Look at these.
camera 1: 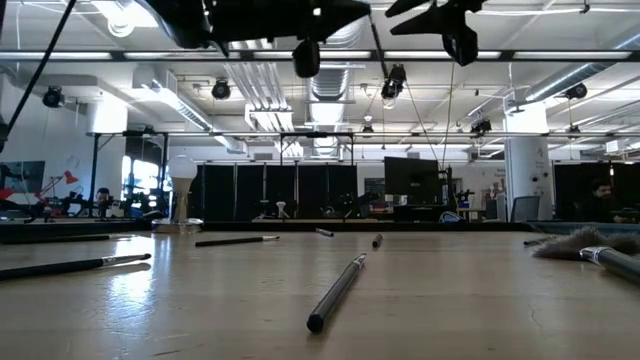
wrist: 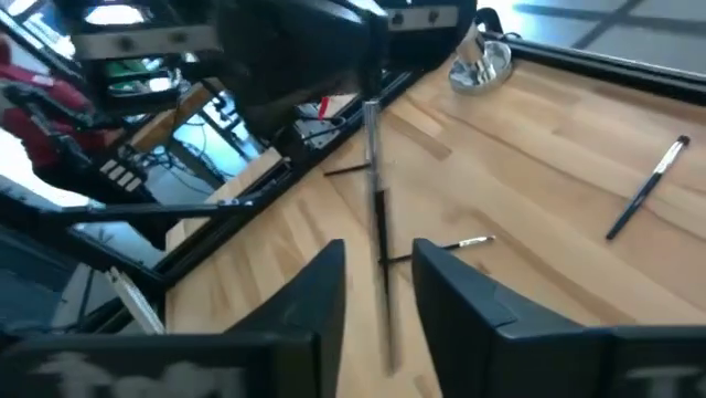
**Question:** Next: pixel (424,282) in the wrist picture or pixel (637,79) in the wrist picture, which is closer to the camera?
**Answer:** Looks like pixel (424,282) in the wrist picture.

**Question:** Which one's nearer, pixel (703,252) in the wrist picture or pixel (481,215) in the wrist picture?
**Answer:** Pixel (703,252) in the wrist picture, it seems.

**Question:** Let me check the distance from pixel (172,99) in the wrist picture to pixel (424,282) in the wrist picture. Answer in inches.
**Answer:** 5.5 inches

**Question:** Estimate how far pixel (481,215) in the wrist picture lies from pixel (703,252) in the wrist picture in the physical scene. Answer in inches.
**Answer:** Best guess: 7.5 inches.

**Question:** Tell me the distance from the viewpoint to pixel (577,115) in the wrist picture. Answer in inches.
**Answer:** Maybe 17.1 inches.

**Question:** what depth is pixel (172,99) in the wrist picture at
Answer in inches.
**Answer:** Roughly 6.4 inches from the viewpoint.

